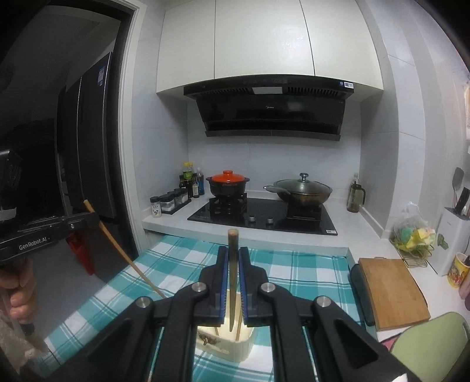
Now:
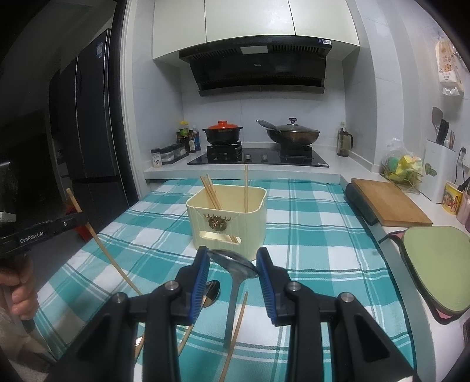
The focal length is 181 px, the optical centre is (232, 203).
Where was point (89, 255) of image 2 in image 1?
[85, 322]
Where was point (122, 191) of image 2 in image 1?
[121, 238]
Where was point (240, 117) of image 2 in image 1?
[247, 163]
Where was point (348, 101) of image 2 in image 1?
[364, 150]
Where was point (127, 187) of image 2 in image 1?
[125, 234]
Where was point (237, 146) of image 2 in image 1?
[242, 198]
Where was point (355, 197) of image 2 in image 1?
[359, 284]
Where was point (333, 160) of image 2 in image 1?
[342, 218]
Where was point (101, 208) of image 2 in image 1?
[99, 243]
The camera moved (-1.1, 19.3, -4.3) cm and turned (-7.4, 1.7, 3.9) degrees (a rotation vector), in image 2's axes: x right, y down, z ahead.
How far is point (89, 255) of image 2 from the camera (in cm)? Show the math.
In image 1: (85, 322)
Lens distortion: too large to triangulate
Depth by eye ≈ 38.8 cm
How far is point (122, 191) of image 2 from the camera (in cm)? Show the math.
In image 1: (121, 238)
Lens distortion: too large to triangulate
Depth by eye ≈ 96.2 cm
